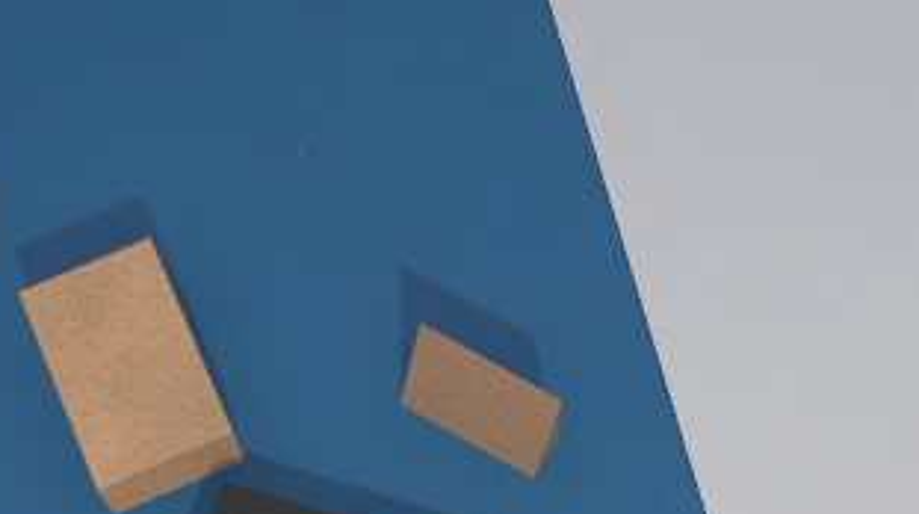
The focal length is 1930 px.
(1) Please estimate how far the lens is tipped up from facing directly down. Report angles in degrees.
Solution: 22°
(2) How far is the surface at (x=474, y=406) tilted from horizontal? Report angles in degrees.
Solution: 69°
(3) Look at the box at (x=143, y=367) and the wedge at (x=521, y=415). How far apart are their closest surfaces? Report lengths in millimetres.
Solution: 80 mm
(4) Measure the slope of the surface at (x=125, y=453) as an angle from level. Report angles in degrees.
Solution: 1°
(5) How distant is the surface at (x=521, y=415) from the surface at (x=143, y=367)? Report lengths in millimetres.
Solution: 178 mm
